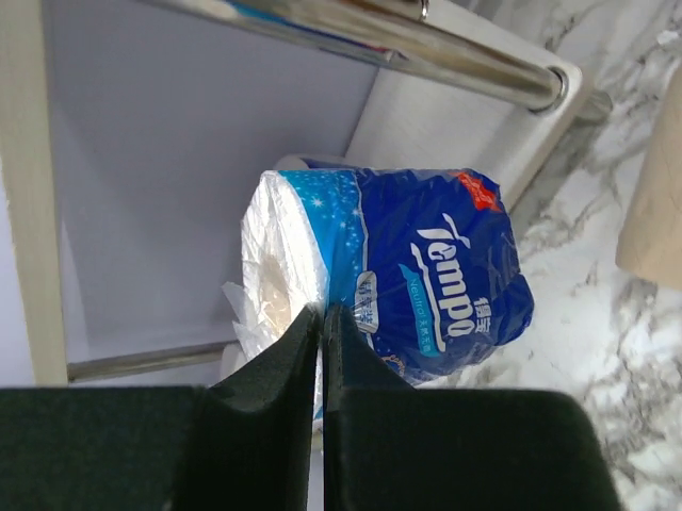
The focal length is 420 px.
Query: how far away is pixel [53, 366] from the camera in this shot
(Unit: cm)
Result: 21.9
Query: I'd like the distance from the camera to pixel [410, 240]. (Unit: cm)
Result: 15.1
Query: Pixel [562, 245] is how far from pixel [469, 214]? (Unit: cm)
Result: 20.9
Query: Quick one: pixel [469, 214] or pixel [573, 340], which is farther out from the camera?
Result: pixel [573, 340]
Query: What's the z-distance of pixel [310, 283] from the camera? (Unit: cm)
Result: 14.0
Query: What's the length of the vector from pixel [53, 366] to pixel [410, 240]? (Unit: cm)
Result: 20.1
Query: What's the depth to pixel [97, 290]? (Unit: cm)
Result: 45.7
